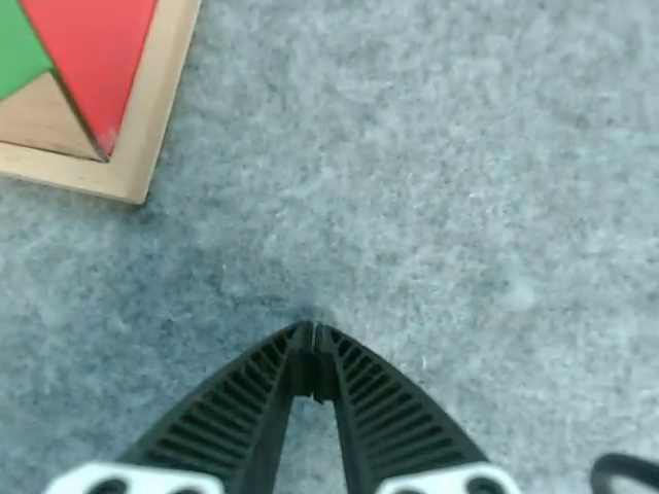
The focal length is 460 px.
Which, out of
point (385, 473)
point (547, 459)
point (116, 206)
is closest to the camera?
point (385, 473)

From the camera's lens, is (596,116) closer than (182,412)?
No

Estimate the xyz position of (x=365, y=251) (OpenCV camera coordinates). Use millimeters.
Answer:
(7, 1, 139)

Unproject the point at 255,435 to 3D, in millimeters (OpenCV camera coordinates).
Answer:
(-16, 35, 87)

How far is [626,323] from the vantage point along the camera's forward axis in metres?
0.130

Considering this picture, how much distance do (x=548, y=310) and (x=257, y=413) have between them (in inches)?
3.38

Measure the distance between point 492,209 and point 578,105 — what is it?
0.041 meters

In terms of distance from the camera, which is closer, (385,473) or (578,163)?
(385,473)

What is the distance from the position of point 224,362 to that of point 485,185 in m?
0.093

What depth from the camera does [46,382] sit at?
0.141 m

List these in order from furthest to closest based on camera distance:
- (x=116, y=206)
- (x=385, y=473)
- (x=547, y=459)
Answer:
(x=116, y=206)
(x=547, y=459)
(x=385, y=473)

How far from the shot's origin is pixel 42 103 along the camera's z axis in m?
0.146

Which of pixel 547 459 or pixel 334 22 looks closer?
pixel 547 459

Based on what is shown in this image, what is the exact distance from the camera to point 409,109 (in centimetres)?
14.4

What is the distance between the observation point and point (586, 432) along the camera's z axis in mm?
127

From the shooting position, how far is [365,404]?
94 mm

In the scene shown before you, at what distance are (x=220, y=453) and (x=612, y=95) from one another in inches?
5.65

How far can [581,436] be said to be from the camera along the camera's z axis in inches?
4.99

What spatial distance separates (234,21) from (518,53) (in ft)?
0.301

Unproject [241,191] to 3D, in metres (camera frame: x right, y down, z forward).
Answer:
(-0.031, -0.017, 0.145)

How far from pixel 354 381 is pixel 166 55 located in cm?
11.5

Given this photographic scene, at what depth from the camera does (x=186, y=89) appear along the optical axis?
152mm

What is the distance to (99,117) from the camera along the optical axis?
14.3 cm
